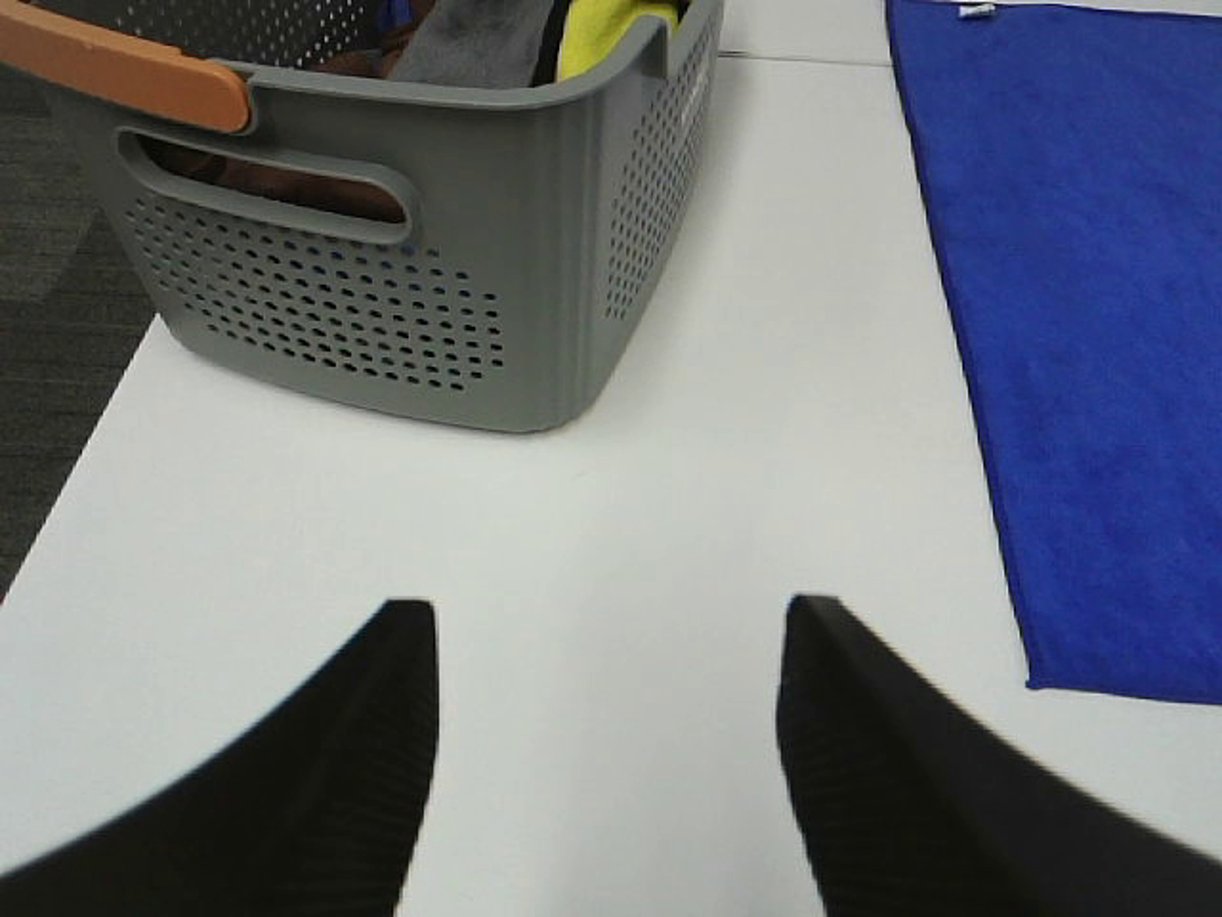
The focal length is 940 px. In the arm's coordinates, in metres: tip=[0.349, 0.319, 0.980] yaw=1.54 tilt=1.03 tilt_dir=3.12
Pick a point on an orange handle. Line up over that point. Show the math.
Orange handle: at (126, 73)
Spot straight below the gripper: below the image
Error right in the image ≈ -0.165 m
Error up in the image ≈ 0.248 m
Image right, in the arm's axes = (cos(yaw), sin(yaw)) = (cos(1.54), sin(1.54)) = (0.031, 1.000)
Image up, in the arm's axes = (-sin(yaw), cos(yaw)) = (-1.000, 0.031)
Move = error right × image right + error up × image up = -0.165 × (0.031, 1.000) + 0.248 × (-1.000, 0.031) = (-0.253, -0.157) m
Target = tip + move = (0.349, 0.319) + (-0.253, -0.157) = (0.096, 0.162) m
Distance to move = √((-0.253)² + (-0.157)²) = 0.298 m
Already lined up (within 0.02 m)? 0.298 ≥ 0.02, so no
